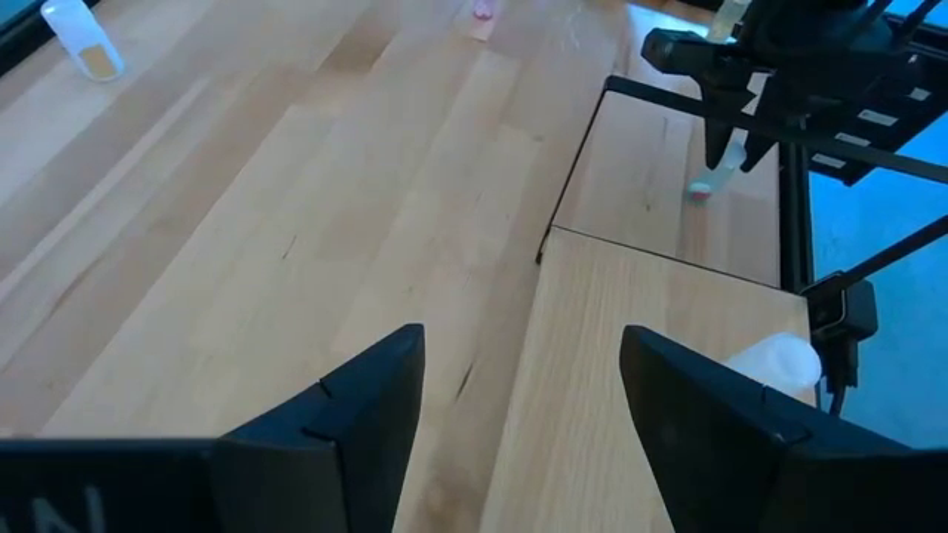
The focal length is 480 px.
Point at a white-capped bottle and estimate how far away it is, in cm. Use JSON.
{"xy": [91, 39], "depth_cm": 41.1}
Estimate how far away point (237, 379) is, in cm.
32.6
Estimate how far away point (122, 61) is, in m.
0.45
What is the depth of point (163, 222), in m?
0.38
